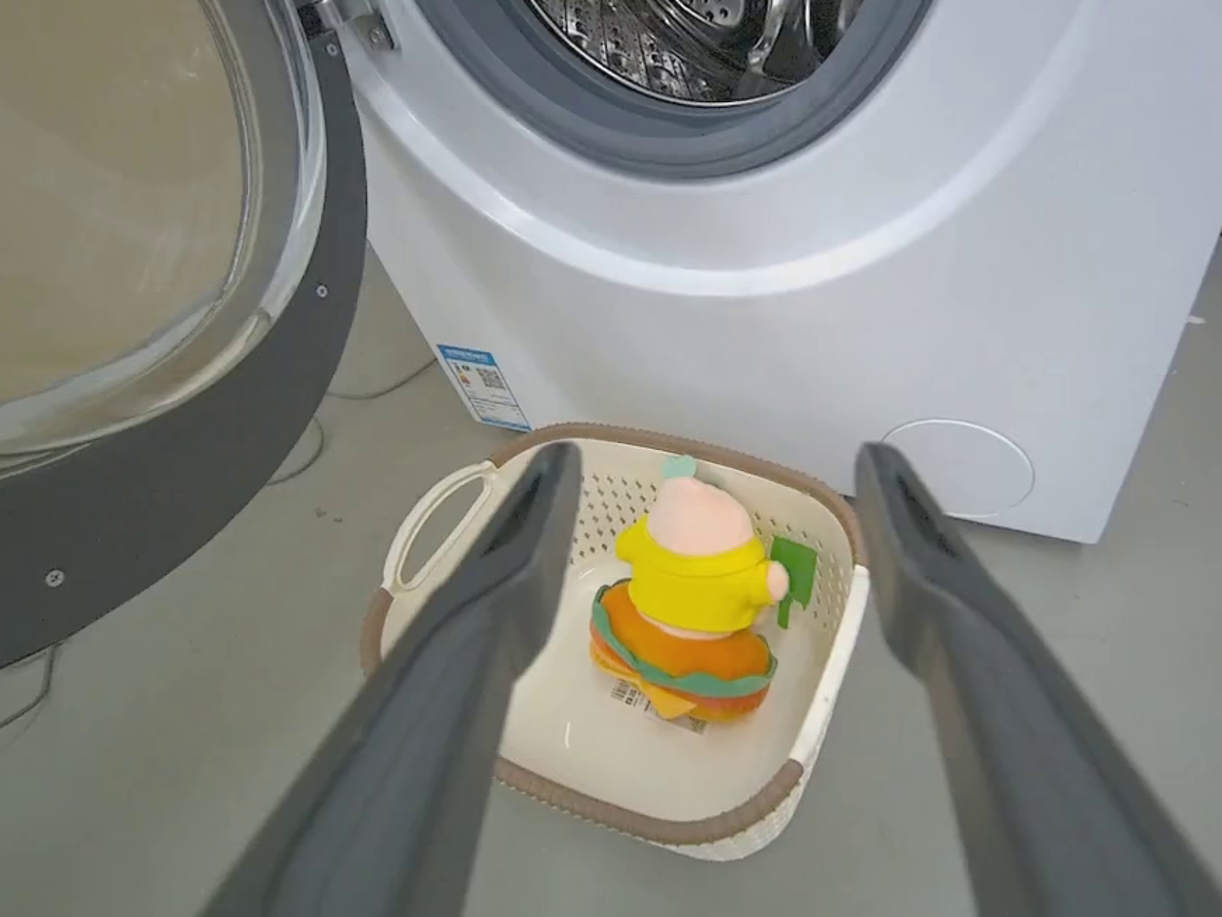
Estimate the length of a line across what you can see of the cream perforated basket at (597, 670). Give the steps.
True size ~ 24.9 cm
Edges: (550, 806), (678, 439)
Apparent size = sqrt((678 - 550)**2 + (806 - 439)**2) = 389 px
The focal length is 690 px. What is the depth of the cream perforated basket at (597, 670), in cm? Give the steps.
Depth = focal length * true size / apparent size = 690 * 24.9 / 389 = 44.2 cm
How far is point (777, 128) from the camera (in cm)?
40.2
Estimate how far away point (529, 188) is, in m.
0.508
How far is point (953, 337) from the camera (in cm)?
43.7
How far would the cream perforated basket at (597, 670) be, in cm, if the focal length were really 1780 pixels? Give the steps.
Depth = focal length * true size / apparent size = 1780 * 24.9 / 389 = 113.9 cm
